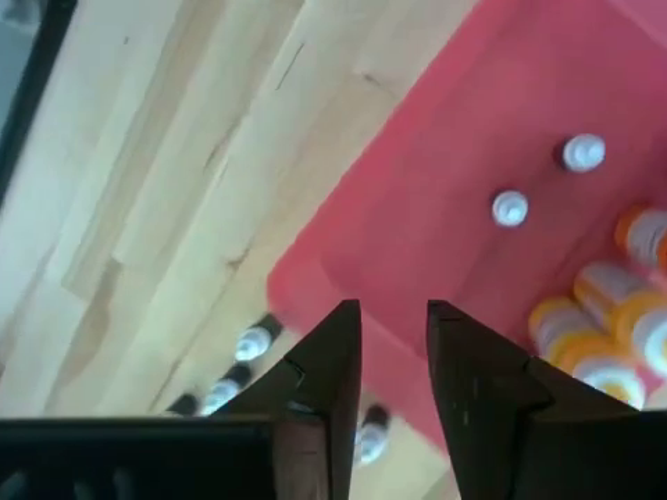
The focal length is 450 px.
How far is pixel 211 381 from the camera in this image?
0.346 meters

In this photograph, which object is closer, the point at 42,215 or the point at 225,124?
the point at 225,124

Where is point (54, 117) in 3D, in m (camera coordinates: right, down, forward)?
(-0.200, -0.096, 0.334)

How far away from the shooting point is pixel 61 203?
34.7 centimetres

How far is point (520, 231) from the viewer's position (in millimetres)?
273

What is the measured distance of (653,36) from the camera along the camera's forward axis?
238 mm

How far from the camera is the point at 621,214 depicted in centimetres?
25.8

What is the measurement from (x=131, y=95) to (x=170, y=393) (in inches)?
8.74

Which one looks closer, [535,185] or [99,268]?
[535,185]

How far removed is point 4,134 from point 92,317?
15.0 centimetres

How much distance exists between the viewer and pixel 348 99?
0.283 m

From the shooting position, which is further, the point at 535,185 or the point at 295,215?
the point at 295,215

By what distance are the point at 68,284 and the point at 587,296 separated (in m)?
0.364

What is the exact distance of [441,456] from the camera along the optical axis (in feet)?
1.030

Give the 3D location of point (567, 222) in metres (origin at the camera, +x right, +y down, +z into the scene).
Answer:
(0.143, -0.016, 0.266)

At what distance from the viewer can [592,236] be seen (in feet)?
0.868

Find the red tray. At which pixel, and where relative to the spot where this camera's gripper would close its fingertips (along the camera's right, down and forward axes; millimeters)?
[474, 300], offset (75, 15, 180)

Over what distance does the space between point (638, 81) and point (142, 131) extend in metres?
0.315
